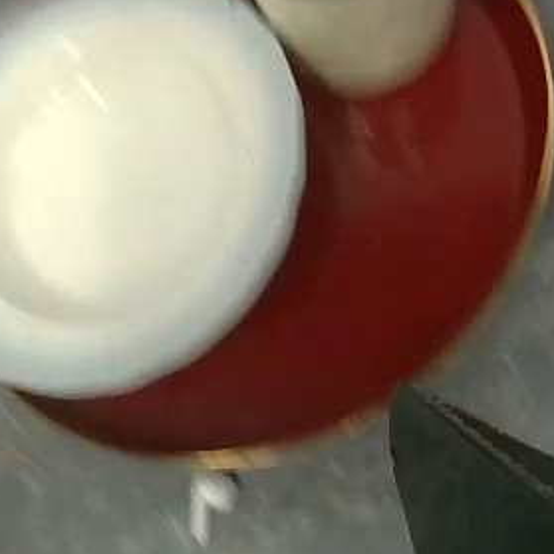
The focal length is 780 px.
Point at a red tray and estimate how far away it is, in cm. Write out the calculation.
Location: (425, 173)
Opposite edges: (162, 455), (539, 24)
Apparent span = sqrt((539 - 162)**2 + (455 - 24)**2) = 573 px
Real span ~ 24.5 cm
Depth = focal length * real span / apparent span = 780 * 24.5 / 573 = 33.4 cm
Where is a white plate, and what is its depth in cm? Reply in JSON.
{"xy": [104, 173], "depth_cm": 39.4}
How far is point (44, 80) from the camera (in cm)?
40.8
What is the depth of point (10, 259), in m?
0.38
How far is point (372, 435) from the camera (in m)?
0.33
